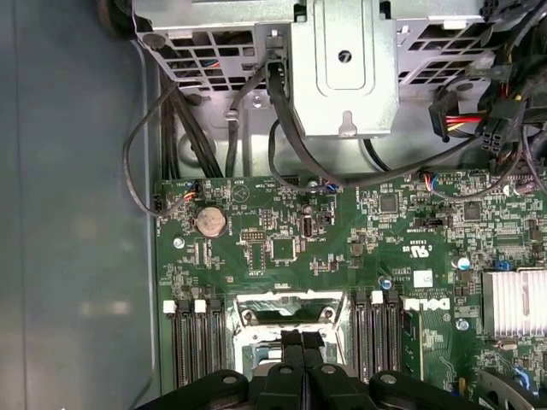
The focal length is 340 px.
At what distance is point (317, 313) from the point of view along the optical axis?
22.8 centimetres

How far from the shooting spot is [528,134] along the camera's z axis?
0.733ft

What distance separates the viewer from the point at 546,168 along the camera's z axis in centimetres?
23.3

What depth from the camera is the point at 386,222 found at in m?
0.23

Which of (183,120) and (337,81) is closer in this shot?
(337,81)

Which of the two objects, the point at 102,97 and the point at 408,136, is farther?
the point at 408,136

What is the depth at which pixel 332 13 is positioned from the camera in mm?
153

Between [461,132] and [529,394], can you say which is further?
[461,132]

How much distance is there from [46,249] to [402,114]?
9.21 inches

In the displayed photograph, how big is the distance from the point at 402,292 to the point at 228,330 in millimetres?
123

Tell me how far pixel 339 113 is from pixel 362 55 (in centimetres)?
2.8

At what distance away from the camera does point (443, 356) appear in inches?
9.19

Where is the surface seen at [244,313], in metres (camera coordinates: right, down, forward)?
(-0.020, 0.071, 0.230)

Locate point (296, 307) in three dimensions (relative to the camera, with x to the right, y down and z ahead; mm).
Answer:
(15, 67, 230)

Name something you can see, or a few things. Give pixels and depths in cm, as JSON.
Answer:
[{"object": "metal drive cage", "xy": [342, 64], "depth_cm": 15.3}]

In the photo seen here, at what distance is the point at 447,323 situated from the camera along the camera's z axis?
23.3 cm

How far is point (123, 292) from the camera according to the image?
0.19 metres

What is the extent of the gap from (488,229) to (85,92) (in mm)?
260
